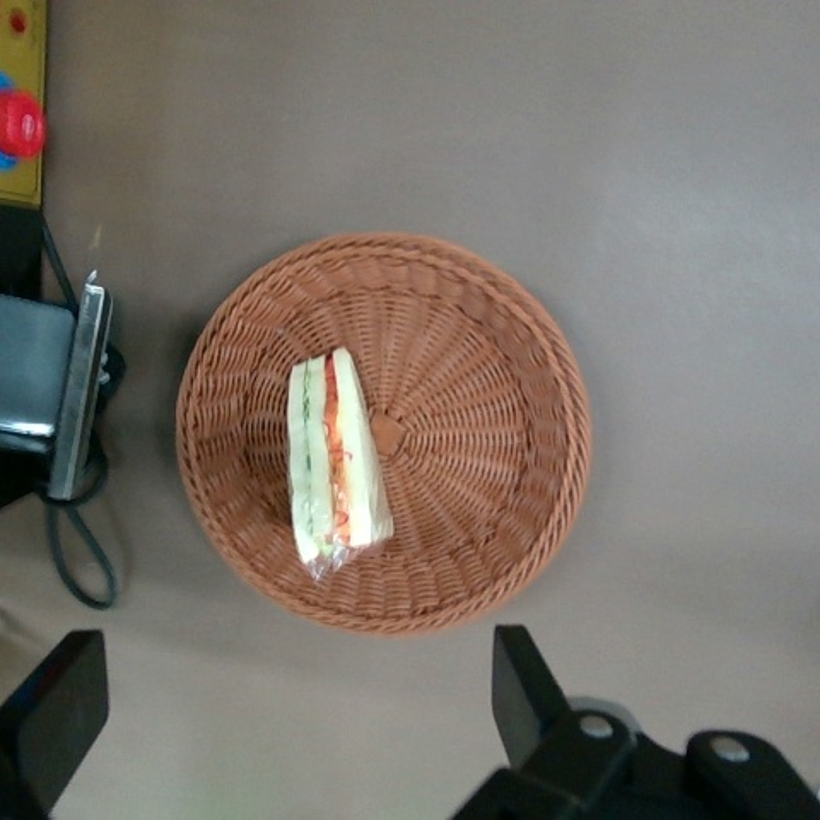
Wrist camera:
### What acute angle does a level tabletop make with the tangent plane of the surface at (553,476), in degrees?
66

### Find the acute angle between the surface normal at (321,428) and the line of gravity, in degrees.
41

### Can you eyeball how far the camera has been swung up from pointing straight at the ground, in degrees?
13

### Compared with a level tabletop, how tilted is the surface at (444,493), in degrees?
4

